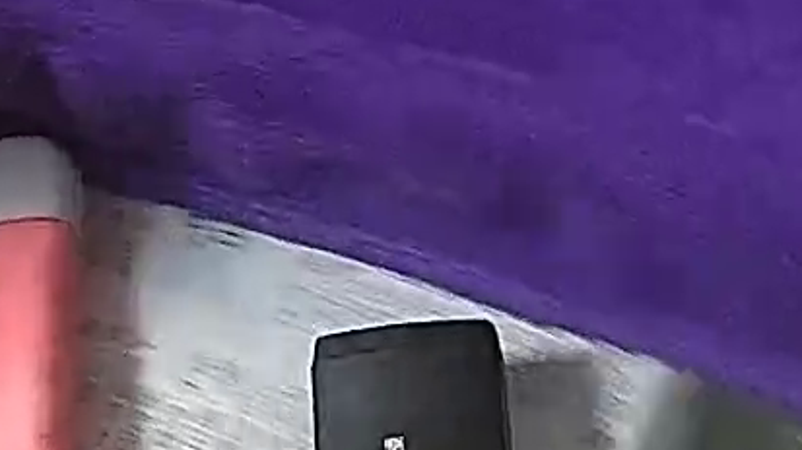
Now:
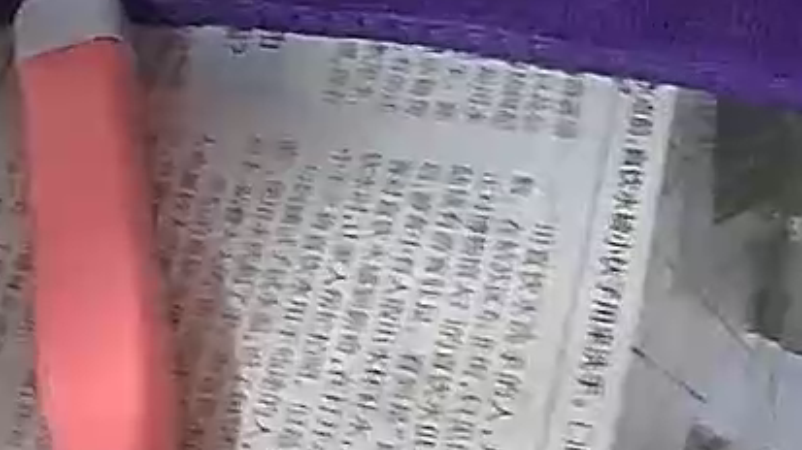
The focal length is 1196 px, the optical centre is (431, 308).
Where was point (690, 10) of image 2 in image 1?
[686, 304]
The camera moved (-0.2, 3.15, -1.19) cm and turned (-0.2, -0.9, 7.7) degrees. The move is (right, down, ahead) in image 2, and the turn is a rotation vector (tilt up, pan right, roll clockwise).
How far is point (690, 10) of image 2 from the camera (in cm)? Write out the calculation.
Match in image 1: (686, 304)
Lens distortion: too large to triangulate
Depth ≈ 13.9 cm
